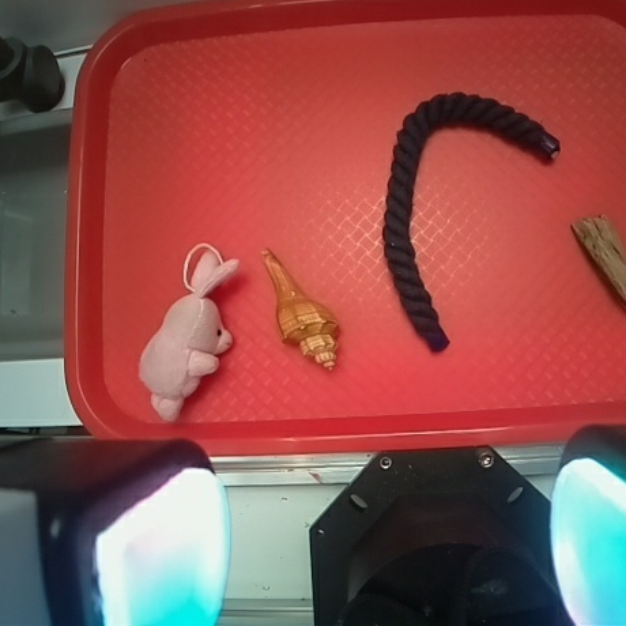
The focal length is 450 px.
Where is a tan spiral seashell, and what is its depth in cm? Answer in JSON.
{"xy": [300, 320], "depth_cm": 27.7}
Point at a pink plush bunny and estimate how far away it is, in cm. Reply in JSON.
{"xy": [187, 340], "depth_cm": 26.7}
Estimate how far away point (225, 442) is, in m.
0.273
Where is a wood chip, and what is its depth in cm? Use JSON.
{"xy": [607, 260], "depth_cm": 28.1}
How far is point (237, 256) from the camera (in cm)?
29.9
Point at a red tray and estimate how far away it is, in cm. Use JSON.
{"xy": [370, 423], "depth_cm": 27.9}
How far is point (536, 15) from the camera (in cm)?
30.8
